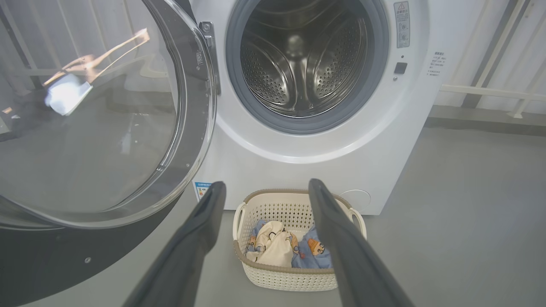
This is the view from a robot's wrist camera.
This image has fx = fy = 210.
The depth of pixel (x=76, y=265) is 9.9 in.
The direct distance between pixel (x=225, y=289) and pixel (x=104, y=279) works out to 11.8 in.
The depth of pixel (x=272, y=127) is 20.6 in.
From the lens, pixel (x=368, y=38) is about 16.4 in away.
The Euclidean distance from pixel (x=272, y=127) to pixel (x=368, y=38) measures 10.9 in.
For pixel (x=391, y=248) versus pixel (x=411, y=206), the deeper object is pixel (x=411, y=206).
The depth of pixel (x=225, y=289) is 19.4 in.
